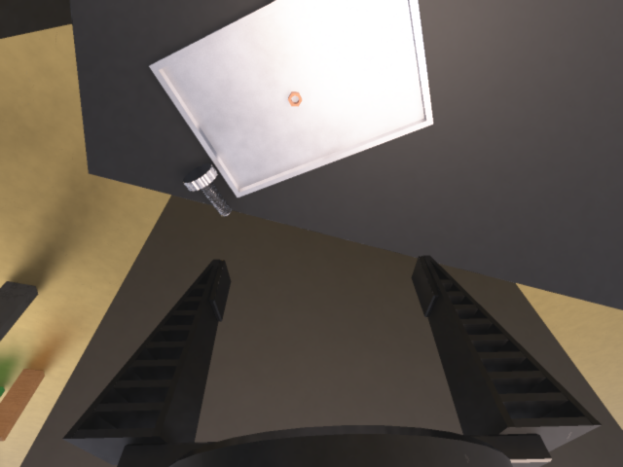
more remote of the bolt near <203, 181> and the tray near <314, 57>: bolt
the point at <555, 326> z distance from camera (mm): 1787
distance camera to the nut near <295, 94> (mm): 305
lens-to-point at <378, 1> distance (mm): 265
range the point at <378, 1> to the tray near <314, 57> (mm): 70
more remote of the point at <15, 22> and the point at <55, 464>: point at <15, 22>
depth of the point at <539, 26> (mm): 285
